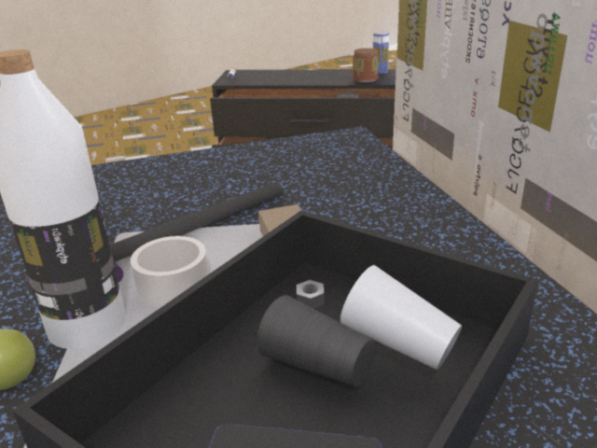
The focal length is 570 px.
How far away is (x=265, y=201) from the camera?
924 mm

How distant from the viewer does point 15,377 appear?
0.572 m

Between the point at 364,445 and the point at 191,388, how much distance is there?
0.183 m

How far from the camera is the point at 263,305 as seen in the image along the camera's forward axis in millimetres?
686

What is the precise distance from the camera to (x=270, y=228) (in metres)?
0.789

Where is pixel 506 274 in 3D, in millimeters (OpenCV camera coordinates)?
(218, 53, 596)

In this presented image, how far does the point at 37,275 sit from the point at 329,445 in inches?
13.42

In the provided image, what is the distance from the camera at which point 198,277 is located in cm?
69.7

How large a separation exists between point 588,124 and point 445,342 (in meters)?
0.388

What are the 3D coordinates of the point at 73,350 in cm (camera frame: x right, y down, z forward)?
(-24.8, 13.9, 63.5)

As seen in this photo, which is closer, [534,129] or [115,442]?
[115,442]

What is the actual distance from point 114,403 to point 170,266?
0.249m

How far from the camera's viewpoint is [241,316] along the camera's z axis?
66.9 centimetres

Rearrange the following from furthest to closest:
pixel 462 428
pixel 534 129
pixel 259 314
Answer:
pixel 534 129 > pixel 259 314 > pixel 462 428

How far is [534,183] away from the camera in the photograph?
84.1cm

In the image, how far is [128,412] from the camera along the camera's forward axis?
1.801 ft

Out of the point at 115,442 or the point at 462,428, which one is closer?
the point at 462,428
